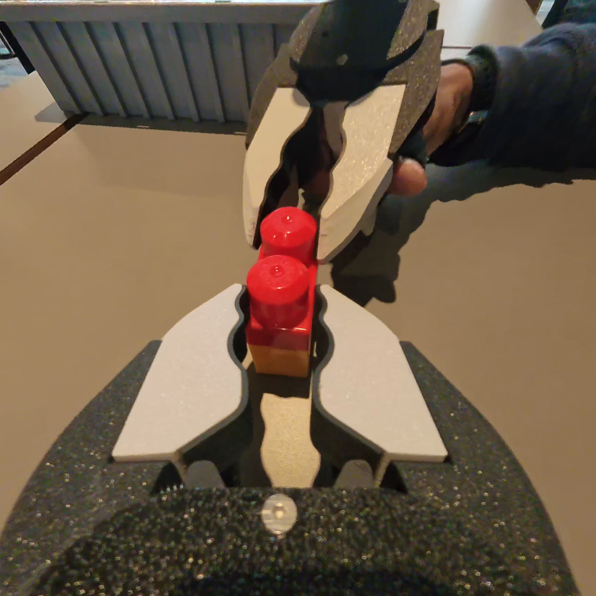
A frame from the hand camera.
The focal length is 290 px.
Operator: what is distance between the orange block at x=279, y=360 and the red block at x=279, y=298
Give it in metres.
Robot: 0.049
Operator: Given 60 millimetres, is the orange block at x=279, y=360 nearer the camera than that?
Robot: No.
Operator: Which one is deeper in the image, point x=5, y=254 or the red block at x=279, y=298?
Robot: point x=5, y=254
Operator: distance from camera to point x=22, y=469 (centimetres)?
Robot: 14.3
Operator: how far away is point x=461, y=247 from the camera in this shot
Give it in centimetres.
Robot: 23.7
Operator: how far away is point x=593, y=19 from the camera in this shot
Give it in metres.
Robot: 0.926
